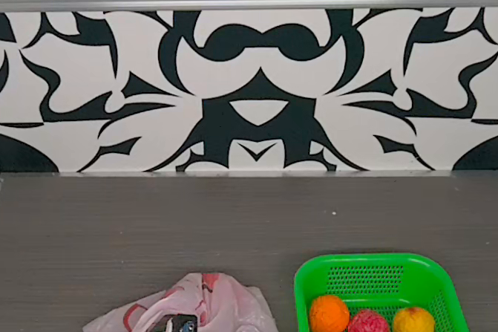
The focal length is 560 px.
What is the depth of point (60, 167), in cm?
128.5
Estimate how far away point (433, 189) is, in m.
1.26
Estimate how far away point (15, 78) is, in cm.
109.9
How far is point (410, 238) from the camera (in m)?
1.13
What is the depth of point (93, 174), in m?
1.28
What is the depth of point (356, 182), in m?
1.28
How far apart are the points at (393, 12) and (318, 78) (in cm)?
18.2
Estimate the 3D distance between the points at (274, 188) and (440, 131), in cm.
37.4
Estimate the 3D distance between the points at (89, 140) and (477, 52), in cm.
80.5
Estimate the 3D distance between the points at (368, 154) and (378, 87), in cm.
17.5
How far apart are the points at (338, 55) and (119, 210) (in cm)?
54.6
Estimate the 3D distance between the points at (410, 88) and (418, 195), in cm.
25.2
